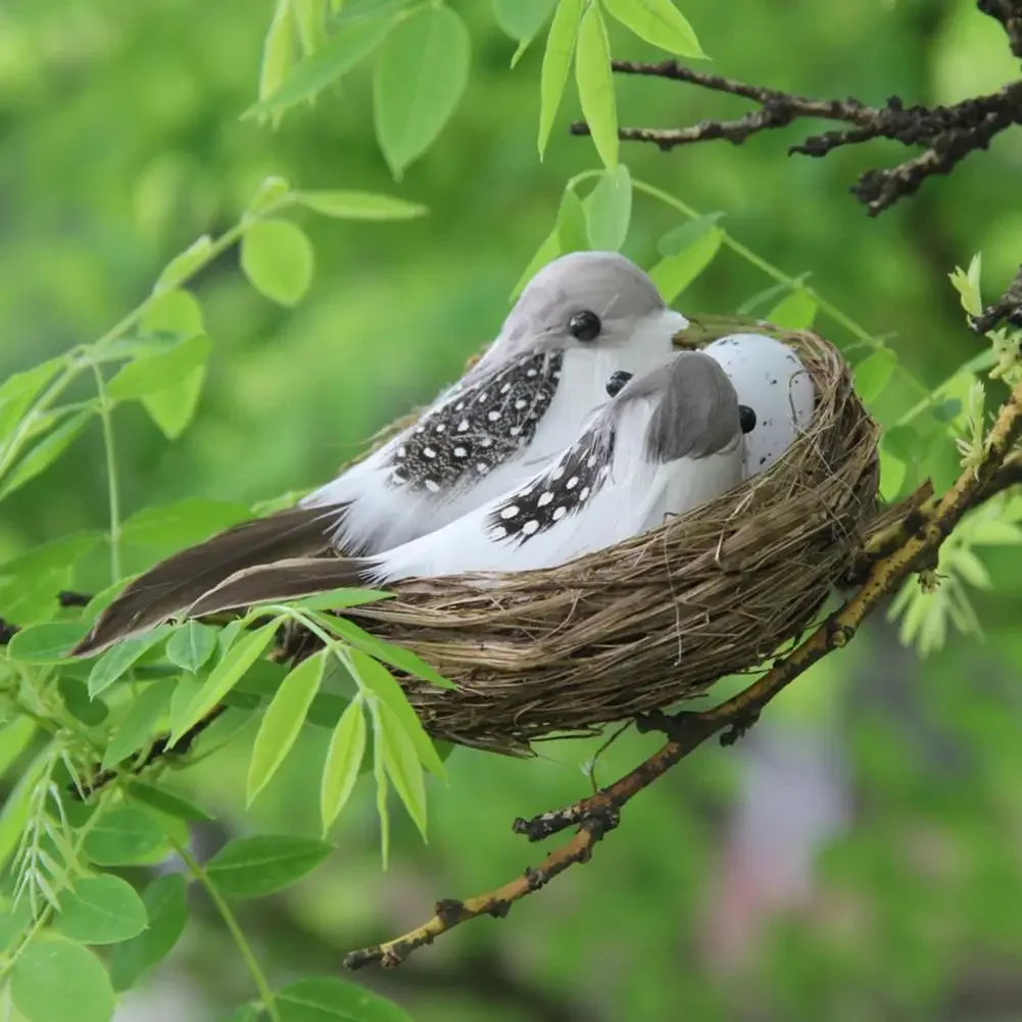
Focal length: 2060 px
Operator: What's the z-distance of the white speckled egg from the camera?
Robot: I'd say 17.8 inches.
Operator: Measure the straight-line distance from the white speckled egg near (767, 392) to the spot at (47, 378).
Robot: I get 6.1 inches.
Operator: Where along the depth axis is the woven straw nest near (648, 592), counting from the camera?
Robot: Approximately 15.9 inches.
Operator: how far the spot at (682, 486) from the woven straw nest near (648, 592)
Robot: I'd say 1.0 inches.
Operator: Depth reading at the spot at (47, 378)?
Robot: It's 16.9 inches away.
